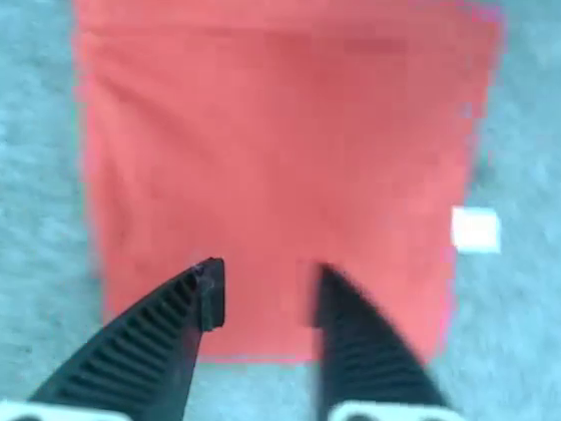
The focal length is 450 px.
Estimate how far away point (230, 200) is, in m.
0.195
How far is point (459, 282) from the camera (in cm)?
22.4
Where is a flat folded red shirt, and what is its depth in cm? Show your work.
Pixel: (267, 128)
Opposite edges: (82, 160), (472, 160)
Span in the image = 472 - 82 = 390 px
True span: about 17.0 cm
Depth = focal length * true span / span in the image = 450 * 17.0 / 390 = 19.6 cm
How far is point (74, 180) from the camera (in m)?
0.192
